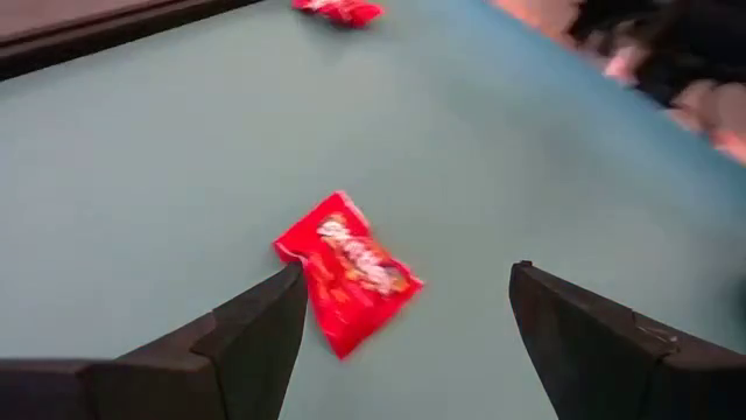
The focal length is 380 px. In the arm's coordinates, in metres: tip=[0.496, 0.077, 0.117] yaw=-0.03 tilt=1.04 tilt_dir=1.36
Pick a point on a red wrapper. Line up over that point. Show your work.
Red wrapper: at (364, 285)
Where the gripper would land: (332, 380)
Gap right in the image ≈ 0.013 m
Gap up in the image ≈ 0.053 m
Image right, in the arm's axes = (cos(yaw), sin(yaw)) = (cos(-0.03), sin(-0.03)) = (1.000, -0.030)
Image up, in the arm's axes = (-sin(yaw), cos(yaw)) = (0.030, 1.000)
Move = gap right × image right + gap up × image up = 0.013 × (1.000, -0.030) + 0.053 × (0.030, 1.000) = (0.015, 0.053) m
New position = tip + move = (0.496, 0.077) + (0.015, 0.053) = (0.511, 0.130) m
Length of the move = √(0.015² + 0.053²) = 0.055 m
Lined up already (within 0.02 m)? 0.055 ≥ 0.02, so no
